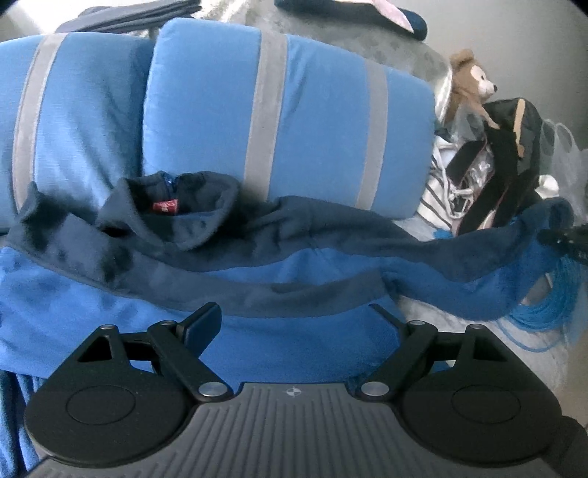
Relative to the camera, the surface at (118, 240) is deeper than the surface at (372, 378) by 218 mm.
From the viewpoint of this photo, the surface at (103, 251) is 250 mm away.
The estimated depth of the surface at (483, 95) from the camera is 648 mm.
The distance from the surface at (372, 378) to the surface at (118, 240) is 320 mm.
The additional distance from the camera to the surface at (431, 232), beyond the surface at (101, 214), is 268 mm.
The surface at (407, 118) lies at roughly 471 mm from the camera.
